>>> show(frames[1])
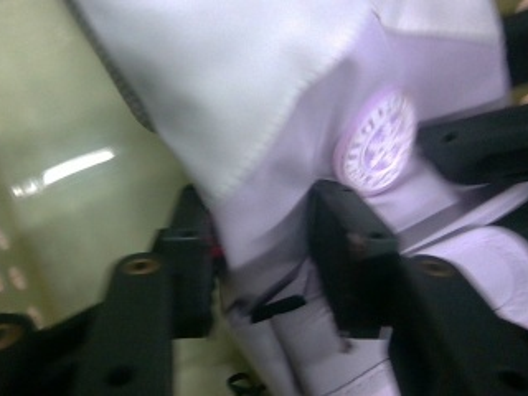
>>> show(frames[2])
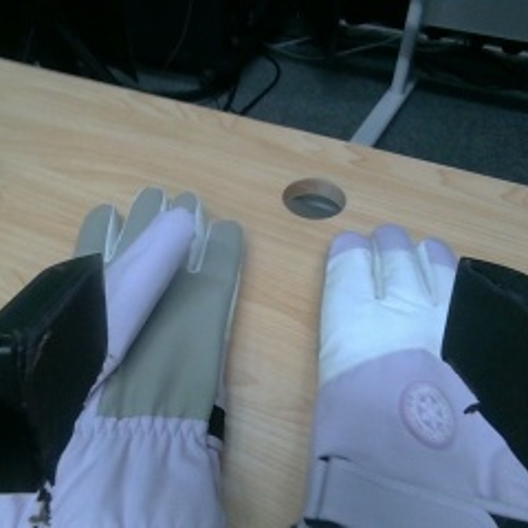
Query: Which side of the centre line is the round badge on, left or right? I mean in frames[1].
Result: Right.
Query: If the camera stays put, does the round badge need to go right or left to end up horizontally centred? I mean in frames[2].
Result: Left.
